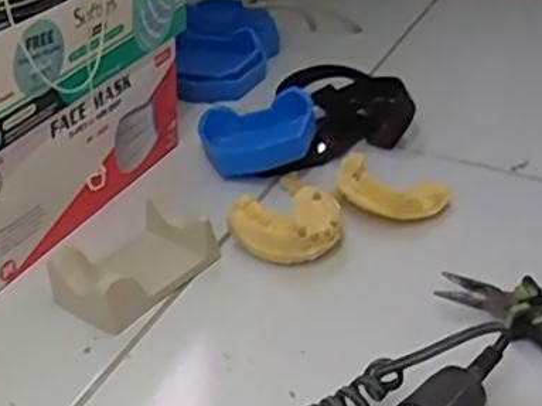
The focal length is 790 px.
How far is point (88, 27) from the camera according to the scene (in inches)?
16.60

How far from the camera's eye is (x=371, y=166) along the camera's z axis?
1.862ft

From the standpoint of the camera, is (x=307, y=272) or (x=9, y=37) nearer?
(x=9, y=37)

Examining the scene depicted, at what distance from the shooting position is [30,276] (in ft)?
1.435

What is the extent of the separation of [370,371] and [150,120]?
0.784 feet

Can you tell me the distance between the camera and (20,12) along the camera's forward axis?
376 mm

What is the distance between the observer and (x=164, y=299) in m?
0.435

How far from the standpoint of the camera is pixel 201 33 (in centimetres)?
66.9

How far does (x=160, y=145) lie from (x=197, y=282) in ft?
0.456

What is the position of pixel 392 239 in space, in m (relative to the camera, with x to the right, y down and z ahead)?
(0.074, 0.022, 0.487)

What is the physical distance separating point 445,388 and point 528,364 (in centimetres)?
6.8

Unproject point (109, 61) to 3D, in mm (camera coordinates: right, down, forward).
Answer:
(-93, -82, 454)

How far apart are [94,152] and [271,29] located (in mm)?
277

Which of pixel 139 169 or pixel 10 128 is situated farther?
pixel 139 169

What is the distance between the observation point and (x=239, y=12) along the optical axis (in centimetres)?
68.6

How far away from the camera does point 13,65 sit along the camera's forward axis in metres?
0.379

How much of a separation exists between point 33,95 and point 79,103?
0.160 ft

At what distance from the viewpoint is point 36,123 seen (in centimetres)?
41.0

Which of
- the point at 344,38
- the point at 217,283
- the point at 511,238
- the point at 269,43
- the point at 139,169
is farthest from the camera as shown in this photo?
the point at 344,38

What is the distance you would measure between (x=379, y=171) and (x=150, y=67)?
0.179 m

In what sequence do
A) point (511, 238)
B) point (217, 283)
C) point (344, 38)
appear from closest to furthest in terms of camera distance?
point (217, 283), point (511, 238), point (344, 38)

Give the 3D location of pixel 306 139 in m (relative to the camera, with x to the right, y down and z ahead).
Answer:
(0.023, -0.042, 0.523)

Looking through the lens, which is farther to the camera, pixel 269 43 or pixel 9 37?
pixel 269 43
